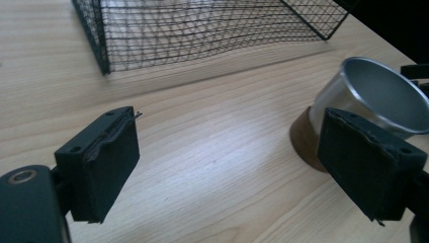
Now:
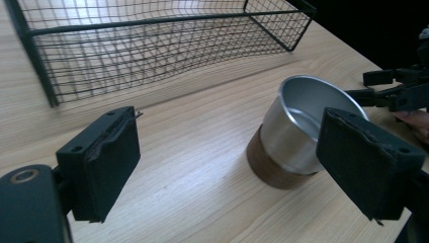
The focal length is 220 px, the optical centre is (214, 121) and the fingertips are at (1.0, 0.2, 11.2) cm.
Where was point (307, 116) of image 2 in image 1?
[362, 100]
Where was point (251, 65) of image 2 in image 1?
[288, 50]
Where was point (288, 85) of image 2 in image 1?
[349, 66]
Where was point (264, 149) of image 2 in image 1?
[314, 131]
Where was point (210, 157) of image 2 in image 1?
[256, 136]
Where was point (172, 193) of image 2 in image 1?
[222, 168]
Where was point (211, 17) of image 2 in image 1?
out of view
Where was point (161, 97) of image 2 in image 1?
[204, 75]
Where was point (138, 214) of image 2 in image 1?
[190, 184]
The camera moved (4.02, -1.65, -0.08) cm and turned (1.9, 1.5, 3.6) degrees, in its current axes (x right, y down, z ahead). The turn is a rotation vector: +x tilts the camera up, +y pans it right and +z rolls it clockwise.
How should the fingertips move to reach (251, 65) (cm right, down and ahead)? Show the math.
Match in image 1: (288, 50)
Lens distortion: small
Corrected for the turn = (288, 50) rotated by (-1.9, -1.5, -3.6) degrees = (277, 54)
Parallax in x = 277 - 251 = 26 px
Pixels from centre = 277 - 214 = 63 px
Depth = (focal length · move right - pixels from centre · move ahead) / parallax = (220 · 4.02 - 63 · (-0.08)) / 26 = (884.4 - (-5.04)) / 26 = 889.44 / 26 = 34.2 cm
Right of the camera = (x - centre x) · depth / focal length = (251 - 214) · 34.2 / 220 = 5.8 cm
Down from the camera = (y - centre y) · depth / focal length = (65 - 121) · 34.2 / 220 = -8.7 cm
Offset = (right, down, depth) - fingertips = (5.8, -8.7, 34.2) - (1.0, 0.2, 11.2) = (4.8, -8.9, 23.0) cm
Would closing now pinch that exact spot? no
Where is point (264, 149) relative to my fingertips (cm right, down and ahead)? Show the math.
Match in image 1: (314, 131)
Lens distortion: small
Corrected for the turn = (314, 131) rotated by (-1.9, -1.5, -3.6) degrees = (308, 132)
Parallax in x = 308 - 264 = 44 px
Pixels from centre = 308 - 214 = 94 px
Depth = (focal length · move right - pixels from centre · move ahead) / parallax = (220 · 4.02 - 94 · (-0.08)) / 44 = (884.4 - (-7.52)) / 44 = 891.92 / 44 = 20.3 cm
Right of the camera = (x - centre x) · depth / focal length = (264 - 214) · 20.3 / 220 = 4.6 cm
Down from the camera = (y - centre y) · depth / focal length = (149 - 121) · 20.3 / 220 = 2.6 cm
Offset = (right, down, depth) - fingertips = (4.6, 2.6, 20.3) - (1.0, 0.2, 11.2) = (3.6, 2.4, 9.1) cm
Would closing now pinch that exact spot? no
